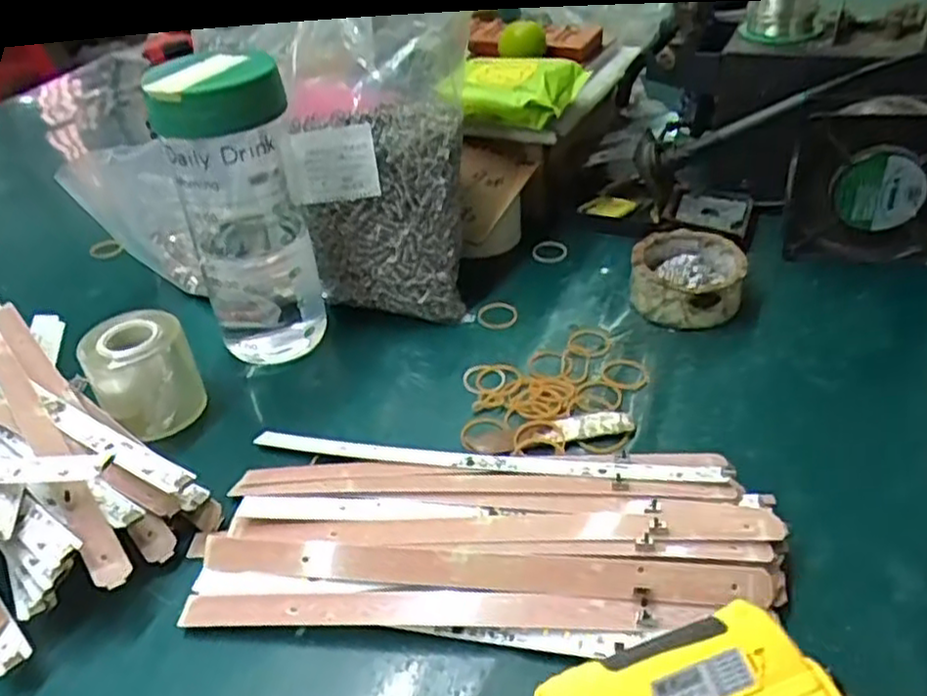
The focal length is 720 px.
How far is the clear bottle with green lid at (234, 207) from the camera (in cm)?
49.9
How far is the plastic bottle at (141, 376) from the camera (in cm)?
47.3
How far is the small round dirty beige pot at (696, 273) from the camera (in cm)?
53.4
